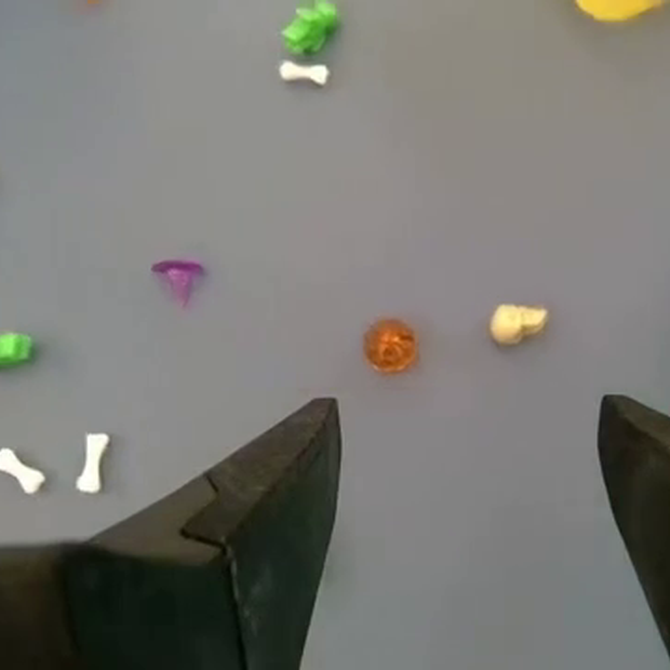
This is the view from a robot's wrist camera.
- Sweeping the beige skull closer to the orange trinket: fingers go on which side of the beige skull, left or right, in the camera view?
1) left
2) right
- 2) right
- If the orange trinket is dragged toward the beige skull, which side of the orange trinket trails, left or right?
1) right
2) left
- 2) left
